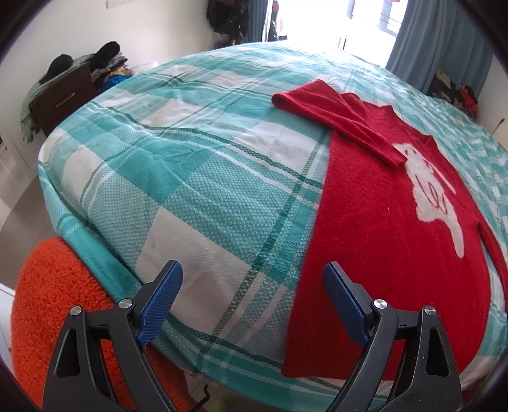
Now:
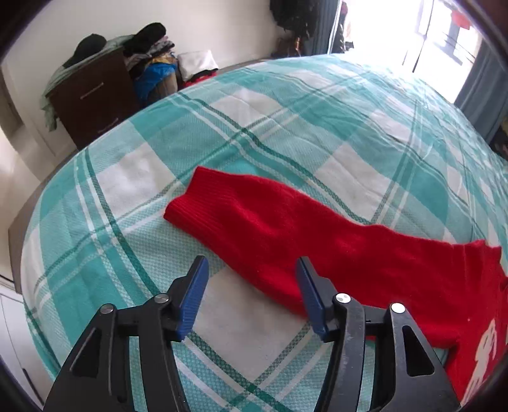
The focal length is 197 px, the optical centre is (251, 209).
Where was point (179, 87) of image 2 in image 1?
hidden
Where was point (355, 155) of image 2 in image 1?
[230, 73]
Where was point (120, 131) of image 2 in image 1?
[113, 89]
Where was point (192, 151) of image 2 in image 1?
[153, 85]
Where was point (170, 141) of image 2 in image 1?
[141, 85]
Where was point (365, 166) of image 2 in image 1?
[235, 74]
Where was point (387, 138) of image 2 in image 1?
[256, 66]
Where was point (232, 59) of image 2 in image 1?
hidden
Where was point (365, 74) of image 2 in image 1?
[264, 48]
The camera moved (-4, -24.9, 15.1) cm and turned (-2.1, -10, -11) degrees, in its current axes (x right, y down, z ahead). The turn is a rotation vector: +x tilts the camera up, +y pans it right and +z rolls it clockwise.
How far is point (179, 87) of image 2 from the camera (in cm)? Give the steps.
Match in image 1: hidden, so can't triangulate
Estimated depth: about 114.5 cm
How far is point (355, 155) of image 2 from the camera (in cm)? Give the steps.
Match in image 1: (230, 73)
Lens distortion: too large to triangulate
Estimated depth: about 18.5 cm
